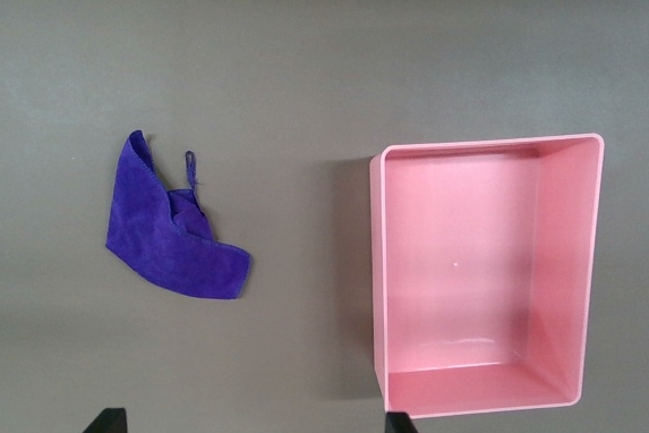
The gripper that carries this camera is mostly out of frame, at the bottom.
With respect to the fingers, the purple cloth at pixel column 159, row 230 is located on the left.
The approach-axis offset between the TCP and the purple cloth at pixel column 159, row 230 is 15.4 in.
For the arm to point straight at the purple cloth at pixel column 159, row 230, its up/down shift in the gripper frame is 2.0 in up.
